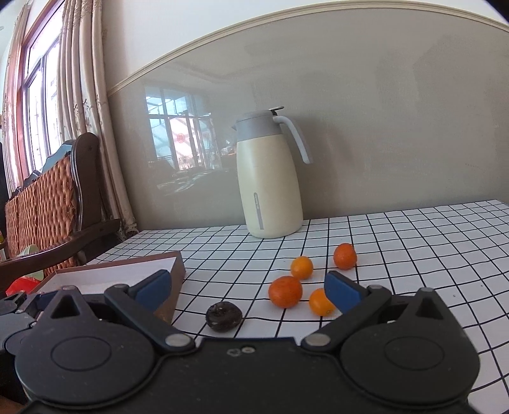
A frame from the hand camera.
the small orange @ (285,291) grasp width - 1.6 inches.
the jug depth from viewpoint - 18.4 inches.
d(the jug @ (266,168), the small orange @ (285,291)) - 10.6 inches.
